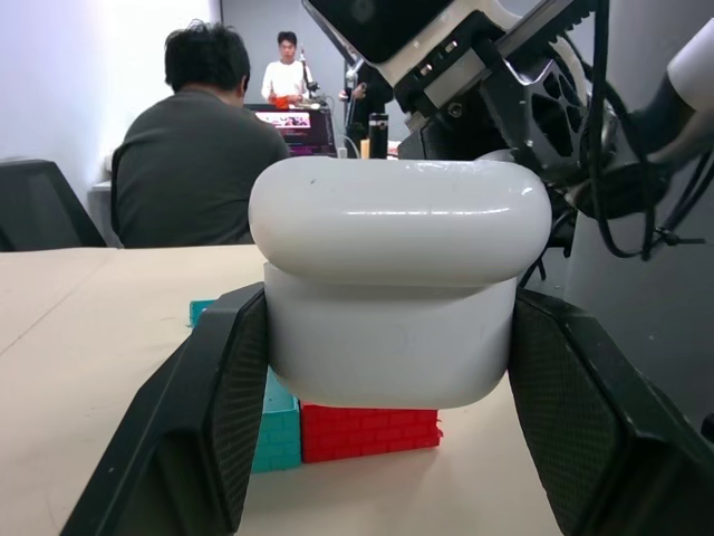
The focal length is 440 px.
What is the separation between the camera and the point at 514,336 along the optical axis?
9.0cm

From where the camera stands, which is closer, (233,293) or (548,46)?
(233,293)

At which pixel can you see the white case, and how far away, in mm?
(396, 222), 74 mm

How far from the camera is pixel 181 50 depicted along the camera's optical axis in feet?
3.117

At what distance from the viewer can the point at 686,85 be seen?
0.247m

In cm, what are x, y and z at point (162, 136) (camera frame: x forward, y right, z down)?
(93.2, -41.8, -29.5)

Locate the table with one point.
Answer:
(123, 324)

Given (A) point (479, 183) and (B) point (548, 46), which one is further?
(B) point (548, 46)

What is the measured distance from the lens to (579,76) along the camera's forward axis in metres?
0.160

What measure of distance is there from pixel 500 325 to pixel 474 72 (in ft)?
0.352

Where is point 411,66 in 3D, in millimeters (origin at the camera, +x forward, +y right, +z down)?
(163, 21, -78)

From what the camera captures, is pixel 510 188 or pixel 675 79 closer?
pixel 510 188

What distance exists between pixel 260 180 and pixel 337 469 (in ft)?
0.749

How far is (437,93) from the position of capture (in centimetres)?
16.2

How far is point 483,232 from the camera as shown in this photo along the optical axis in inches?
2.88

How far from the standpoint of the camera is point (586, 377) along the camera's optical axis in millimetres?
63

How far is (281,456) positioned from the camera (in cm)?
25.7

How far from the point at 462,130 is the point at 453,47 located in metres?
0.031

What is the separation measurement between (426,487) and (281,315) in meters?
0.214
